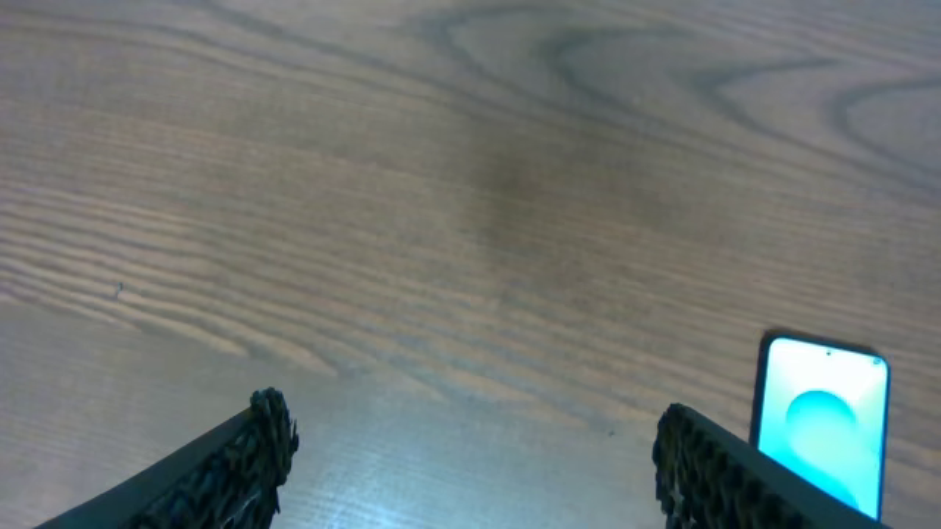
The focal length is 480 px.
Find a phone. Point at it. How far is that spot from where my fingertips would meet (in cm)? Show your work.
Where the fingertips would meet: at (468, 434), depth: about 9.5 cm
Phone: at (821, 382), depth: about 29.0 cm
Forward = object depth - fingertip depth = 29.0 - 9.5 = 19.5 cm
Right of the fingertips: about 21.4 cm
Down from the fingertips: about 3.8 cm
Distance = sqrt(forward^2 + right^2 + down^2) = sqrt(19.5^2 + 21.4^2 + 3.8^2) = 29.2 cm
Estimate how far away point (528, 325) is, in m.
0.308
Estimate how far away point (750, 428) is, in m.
0.295
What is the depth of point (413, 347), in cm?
30.6
